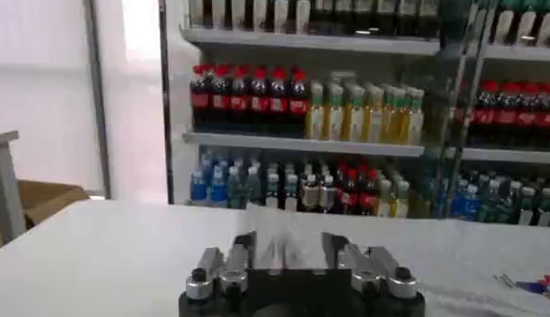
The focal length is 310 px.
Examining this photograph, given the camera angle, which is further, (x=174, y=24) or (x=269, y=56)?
(x=269, y=56)

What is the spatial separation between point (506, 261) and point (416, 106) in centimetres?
88.6

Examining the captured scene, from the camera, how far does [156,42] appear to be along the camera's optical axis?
166.8cm

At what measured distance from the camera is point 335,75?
55.61 inches

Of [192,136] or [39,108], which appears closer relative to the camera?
[192,136]

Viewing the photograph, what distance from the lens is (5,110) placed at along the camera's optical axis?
1803 mm

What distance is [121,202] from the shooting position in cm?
40.9

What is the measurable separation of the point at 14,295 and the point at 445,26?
126.0cm

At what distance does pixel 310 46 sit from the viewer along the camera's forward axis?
107.5 centimetres

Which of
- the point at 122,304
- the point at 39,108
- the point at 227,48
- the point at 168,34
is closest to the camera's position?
the point at 122,304

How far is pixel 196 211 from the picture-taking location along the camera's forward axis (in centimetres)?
39.8

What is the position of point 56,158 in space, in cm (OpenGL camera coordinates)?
(-134.8, -0.1, -187.4)

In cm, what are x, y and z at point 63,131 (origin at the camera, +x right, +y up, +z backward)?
(-126.3, 16.1, -182.4)

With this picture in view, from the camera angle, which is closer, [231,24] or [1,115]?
[231,24]

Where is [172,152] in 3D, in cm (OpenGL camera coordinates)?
(-36.1, 1.9, -108.0)

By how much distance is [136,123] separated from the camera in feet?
5.89

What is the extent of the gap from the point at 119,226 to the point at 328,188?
911 mm

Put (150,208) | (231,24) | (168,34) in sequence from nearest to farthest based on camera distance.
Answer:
1. (150,208)
2. (168,34)
3. (231,24)

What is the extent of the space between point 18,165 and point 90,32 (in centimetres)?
97.3

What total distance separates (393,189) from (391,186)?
0.71 inches

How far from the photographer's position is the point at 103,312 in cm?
22.8

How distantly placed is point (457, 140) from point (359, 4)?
0.57m

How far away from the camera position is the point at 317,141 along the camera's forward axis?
112.6 cm
